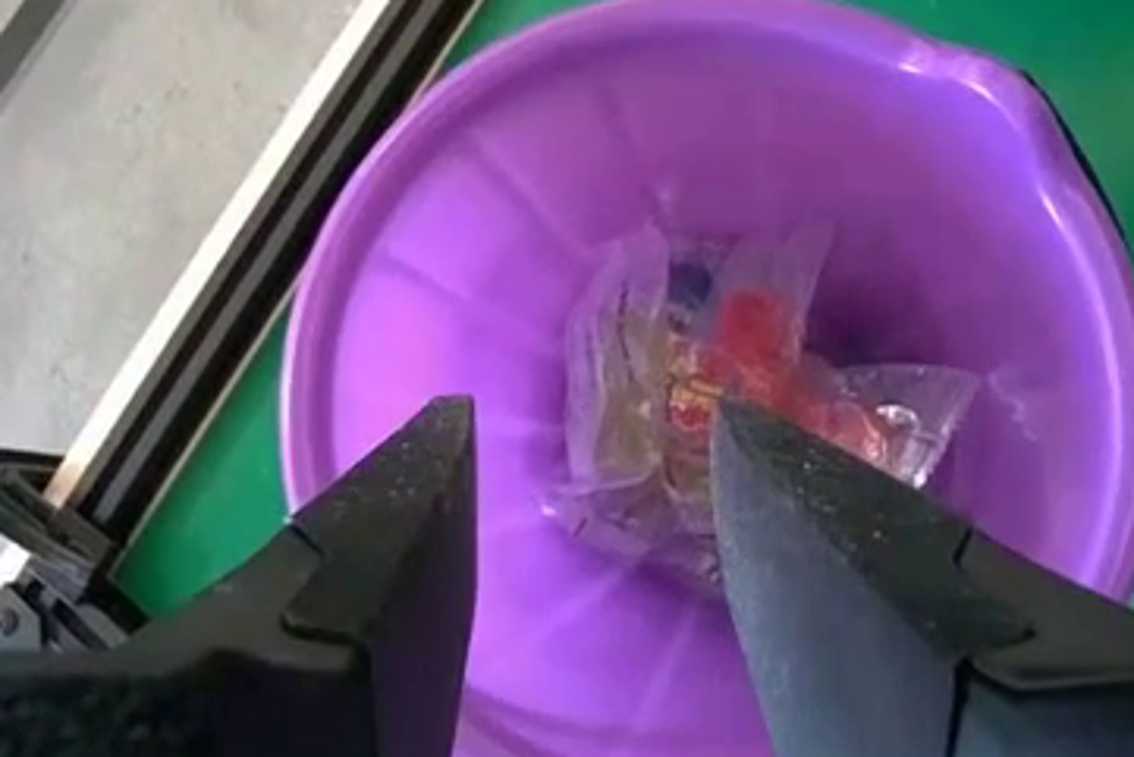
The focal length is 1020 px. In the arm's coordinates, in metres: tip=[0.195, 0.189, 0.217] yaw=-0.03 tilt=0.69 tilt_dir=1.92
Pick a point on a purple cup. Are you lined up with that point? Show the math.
Purple cup: pixel (560, 161)
Where the gripper would land if it went straight down: (759, 519)
Offset right in the picture ~ -0.035 m
Offset up in the picture ~ 0.084 m
Picture right, in the arm's axes = (cos(yaw), sin(yaw)) = (cos(-0.03), sin(-0.03)) = (1.000, -0.030)
Picture up, in the arm's axes = (-sin(yaw), cos(yaw)) = (0.030, 1.000)
Move = offset right * picture right + offset up * picture up = -0.035 * (1.000, -0.030) + 0.084 * (0.030, 1.000) = (-0.032, 0.085) m
New position = tip + move = (0.195, 0.189) + (-0.032, 0.085) = (0.163, 0.274) m
Distance to move = sqrt((-0.032)**2 + 0.085**2) = 0.091 m
Lined up (within 0.02 m)? 0.091 >= 0.02, so no
